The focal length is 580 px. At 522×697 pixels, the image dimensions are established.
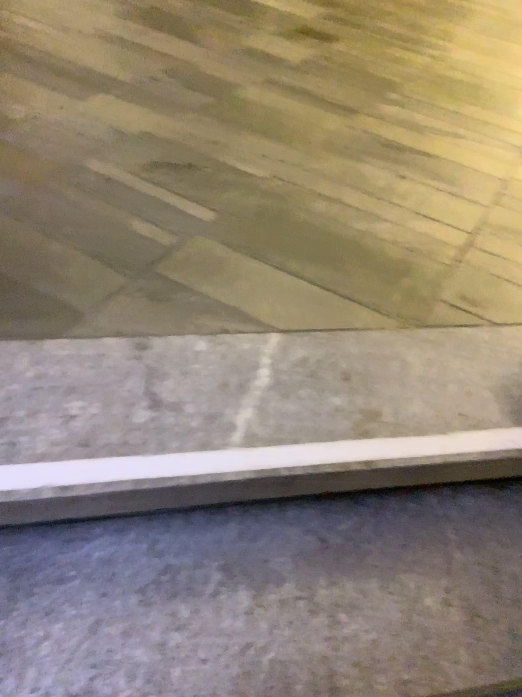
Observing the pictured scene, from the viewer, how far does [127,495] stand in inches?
38.0

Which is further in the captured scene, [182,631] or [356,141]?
[356,141]

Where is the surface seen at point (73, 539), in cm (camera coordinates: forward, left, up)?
(102, 33, -35)

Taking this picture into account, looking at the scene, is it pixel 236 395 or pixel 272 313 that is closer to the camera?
pixel 236 395

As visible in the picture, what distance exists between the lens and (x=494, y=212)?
1861 millimetres

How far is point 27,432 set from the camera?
3.27 ft

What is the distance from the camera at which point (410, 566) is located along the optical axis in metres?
1.07

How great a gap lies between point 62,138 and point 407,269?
1120mm

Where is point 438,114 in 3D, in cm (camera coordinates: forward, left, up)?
(246, -75, 96)

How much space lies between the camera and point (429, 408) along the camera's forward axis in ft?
3.82

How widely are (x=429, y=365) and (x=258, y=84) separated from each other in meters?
1.64

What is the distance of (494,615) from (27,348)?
99 cm

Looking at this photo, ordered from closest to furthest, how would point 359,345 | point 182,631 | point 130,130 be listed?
point 182,631
point 359,345
point 130,130

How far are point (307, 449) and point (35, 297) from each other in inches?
26.4

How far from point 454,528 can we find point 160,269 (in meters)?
0.85

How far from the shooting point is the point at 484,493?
1.21m

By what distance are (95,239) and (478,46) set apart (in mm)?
3162

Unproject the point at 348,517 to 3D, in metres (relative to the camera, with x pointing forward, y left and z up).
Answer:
(1.13, -0.17, -0.34)

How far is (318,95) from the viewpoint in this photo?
241 cm

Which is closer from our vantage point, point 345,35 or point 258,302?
point 258,302

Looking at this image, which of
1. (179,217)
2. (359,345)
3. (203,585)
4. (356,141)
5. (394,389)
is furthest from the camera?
(356,141)

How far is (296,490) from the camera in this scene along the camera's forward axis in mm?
1073

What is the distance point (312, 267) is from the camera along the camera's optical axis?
1.47 m
